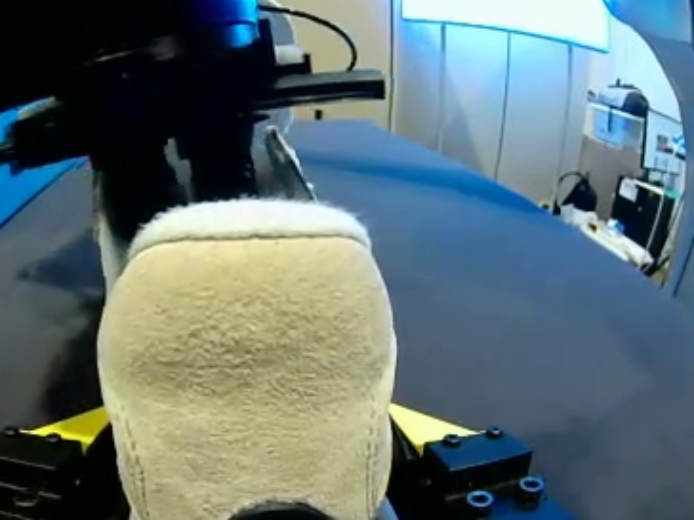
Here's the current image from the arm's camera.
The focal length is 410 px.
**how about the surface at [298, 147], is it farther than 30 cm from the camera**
yes

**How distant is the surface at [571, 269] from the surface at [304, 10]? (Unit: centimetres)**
About 205.7 cm, straight-line.

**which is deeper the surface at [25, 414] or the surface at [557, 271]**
Farther: the surface at [557, 271]

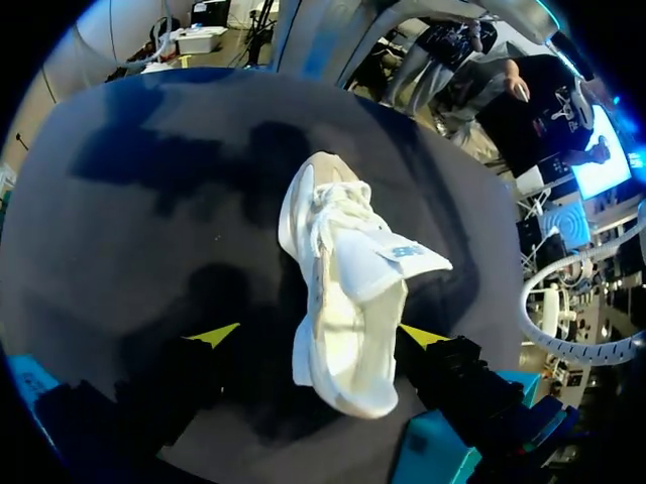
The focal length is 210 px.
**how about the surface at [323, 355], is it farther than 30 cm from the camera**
no

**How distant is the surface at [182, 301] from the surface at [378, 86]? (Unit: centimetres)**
About 232.0 cm, straight-line.

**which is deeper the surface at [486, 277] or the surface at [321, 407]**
Farther: the surface at [486, 277]

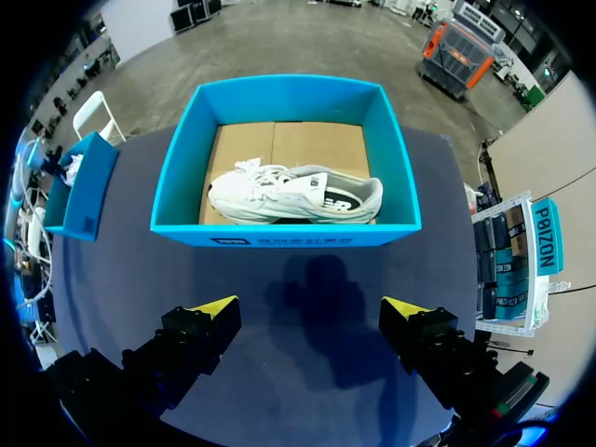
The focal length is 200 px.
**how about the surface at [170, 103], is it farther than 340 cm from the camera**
no

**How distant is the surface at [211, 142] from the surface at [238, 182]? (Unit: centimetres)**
About 18.8 cm, straight-line.

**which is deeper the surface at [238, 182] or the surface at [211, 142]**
Farther: the surface at [211, 142]

